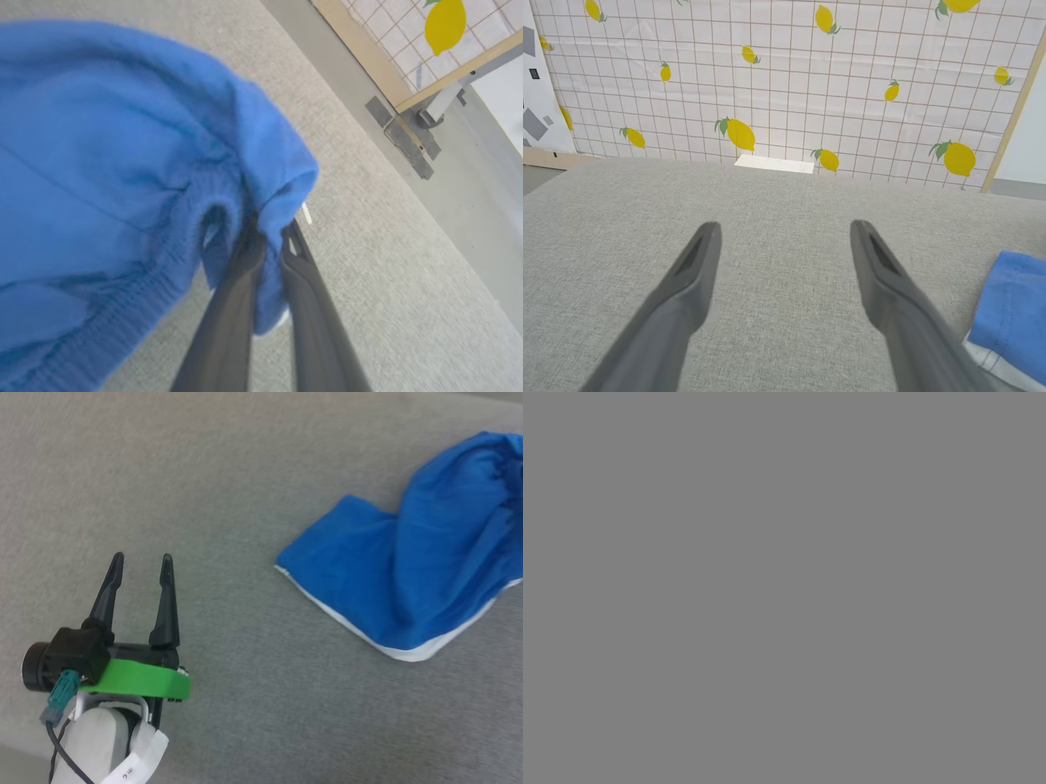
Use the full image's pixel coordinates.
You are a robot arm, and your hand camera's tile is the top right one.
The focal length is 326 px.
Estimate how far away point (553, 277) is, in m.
0.254
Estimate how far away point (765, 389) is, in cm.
18.2
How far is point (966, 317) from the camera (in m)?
0.221
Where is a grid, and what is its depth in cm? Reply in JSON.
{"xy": [780, 66], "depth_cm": 81.6}
